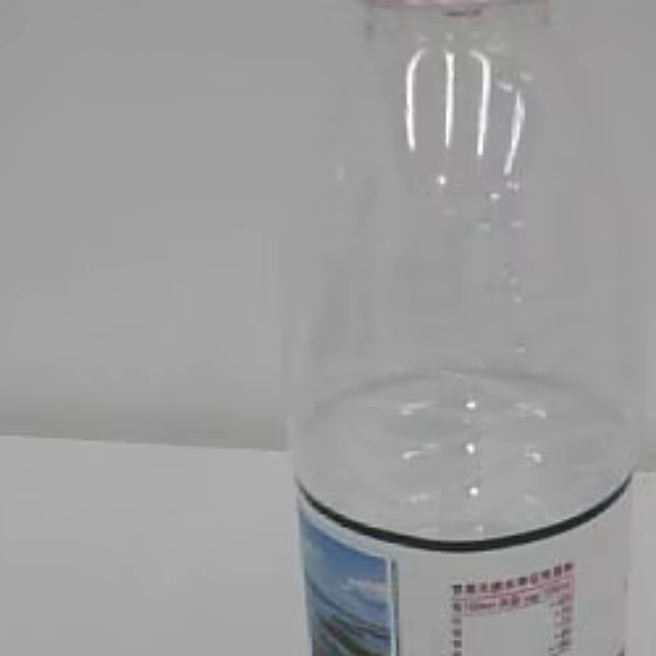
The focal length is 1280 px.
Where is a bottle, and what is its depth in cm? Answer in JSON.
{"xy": [460, 329], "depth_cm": 20.1}
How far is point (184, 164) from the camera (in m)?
0.451
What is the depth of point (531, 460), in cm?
20.8
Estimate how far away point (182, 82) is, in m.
0.435
